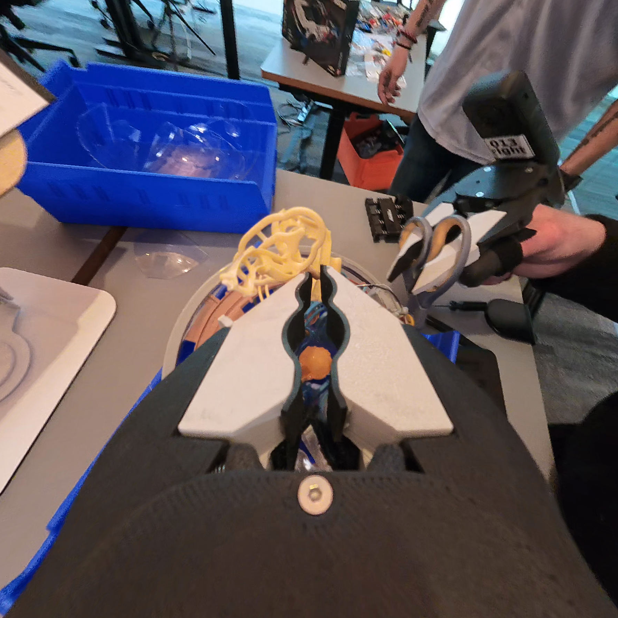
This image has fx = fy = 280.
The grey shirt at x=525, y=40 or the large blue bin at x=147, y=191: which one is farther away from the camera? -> The grey shirt.
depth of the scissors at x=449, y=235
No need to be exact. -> ~10 in.
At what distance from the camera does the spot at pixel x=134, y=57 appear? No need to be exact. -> ~89 in.
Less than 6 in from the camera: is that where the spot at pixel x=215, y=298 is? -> No.
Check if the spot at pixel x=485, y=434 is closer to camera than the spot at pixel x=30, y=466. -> Yes.
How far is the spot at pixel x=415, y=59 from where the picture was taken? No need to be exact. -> ~57 in.
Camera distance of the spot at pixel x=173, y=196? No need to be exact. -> ~13 in.
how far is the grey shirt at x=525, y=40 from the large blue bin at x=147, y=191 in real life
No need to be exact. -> ~30 in.
